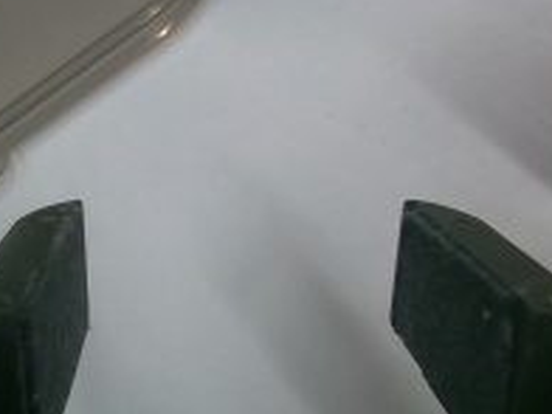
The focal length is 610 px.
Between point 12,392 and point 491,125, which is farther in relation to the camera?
point 491,125

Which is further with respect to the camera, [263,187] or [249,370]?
[263,187]

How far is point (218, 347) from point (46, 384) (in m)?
0.075

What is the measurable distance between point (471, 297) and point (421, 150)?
81 mm

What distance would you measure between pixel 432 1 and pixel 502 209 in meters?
0.067

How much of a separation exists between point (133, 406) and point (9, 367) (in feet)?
0.265

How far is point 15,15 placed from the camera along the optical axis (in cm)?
20.0

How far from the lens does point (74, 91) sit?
18.1 cm

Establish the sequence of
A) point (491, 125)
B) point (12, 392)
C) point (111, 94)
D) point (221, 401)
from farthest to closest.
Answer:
point (111, 94), point (491, 125), point (221, 401), point (12, 392)

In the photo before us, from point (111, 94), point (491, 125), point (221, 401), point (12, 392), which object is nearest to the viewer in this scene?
point (12, 392)

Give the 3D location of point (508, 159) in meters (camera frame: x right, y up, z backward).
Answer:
(0.055, 0.011, -0.155)

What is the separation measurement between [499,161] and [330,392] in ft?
0.226

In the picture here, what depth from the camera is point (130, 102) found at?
0.587 feet

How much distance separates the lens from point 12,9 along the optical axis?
202 millimetres

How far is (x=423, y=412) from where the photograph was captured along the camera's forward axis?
0.432ft

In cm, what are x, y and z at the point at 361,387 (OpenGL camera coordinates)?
(1.8, -3.9, -13.5)

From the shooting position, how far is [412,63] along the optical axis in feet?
0.563

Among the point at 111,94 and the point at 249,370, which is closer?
the point at 249,370

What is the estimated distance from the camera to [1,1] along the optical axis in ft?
0.672

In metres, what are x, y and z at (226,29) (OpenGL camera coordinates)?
(-0.015, 0.054, -0.186)

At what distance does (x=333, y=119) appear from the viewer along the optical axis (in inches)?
6.57

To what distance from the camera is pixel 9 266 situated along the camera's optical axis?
74 millimetres

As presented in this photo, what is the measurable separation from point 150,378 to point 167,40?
0.103 metres
